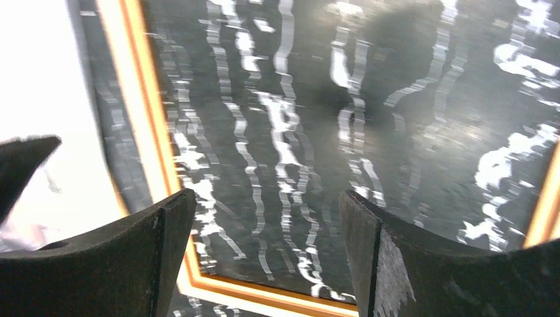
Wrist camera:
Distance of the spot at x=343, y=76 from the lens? The camera is 203 mm from the spot at x=343, y=76.
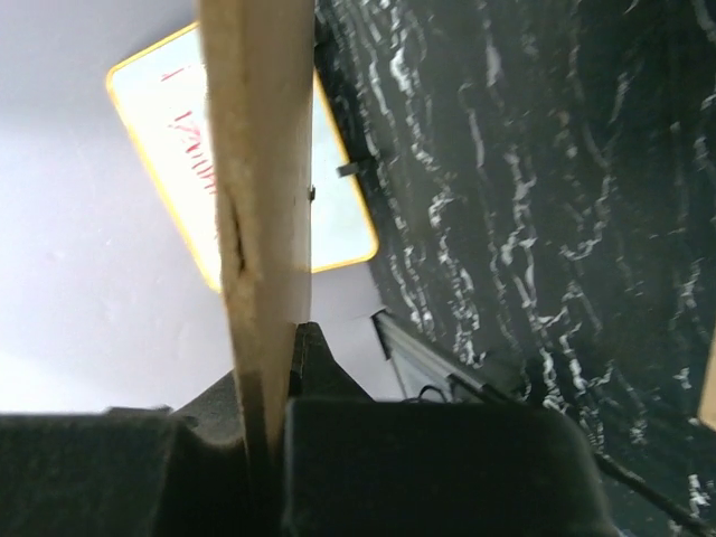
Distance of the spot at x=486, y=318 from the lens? The camera is 525 mm from the spot at x=486, y=318.
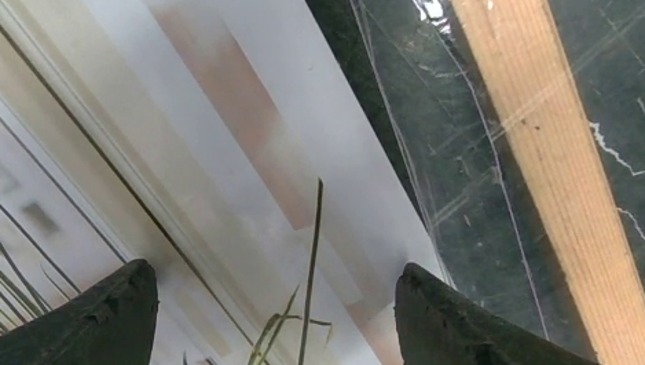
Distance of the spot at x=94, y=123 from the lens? The camera is 125 mm from the spot at x=94, y=123.
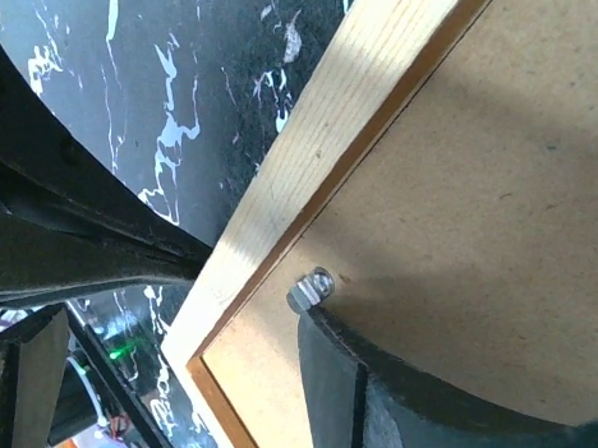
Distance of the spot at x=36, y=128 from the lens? The camera is 125 mm from the spot at x=36, y=128.
